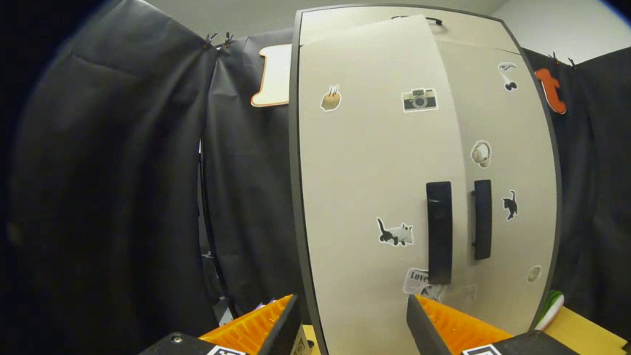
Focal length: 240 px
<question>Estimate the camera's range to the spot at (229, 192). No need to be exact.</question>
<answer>76 centimetres</answer>
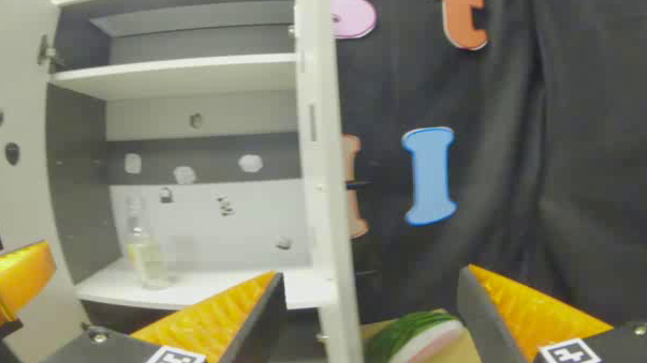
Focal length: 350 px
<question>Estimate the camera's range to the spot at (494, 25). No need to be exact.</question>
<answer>92 centimetres</answer>
